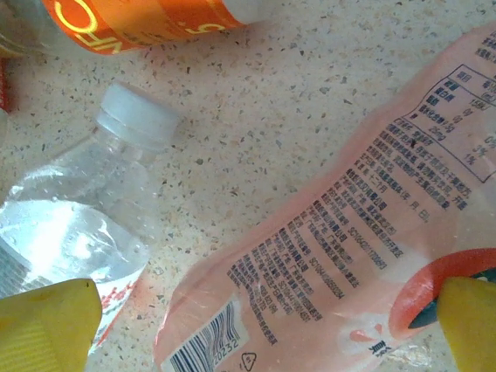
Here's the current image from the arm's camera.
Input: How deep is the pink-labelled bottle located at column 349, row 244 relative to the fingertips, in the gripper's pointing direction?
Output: 0.8 cm
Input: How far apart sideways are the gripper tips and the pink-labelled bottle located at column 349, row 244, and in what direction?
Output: Right: 2.3 cm
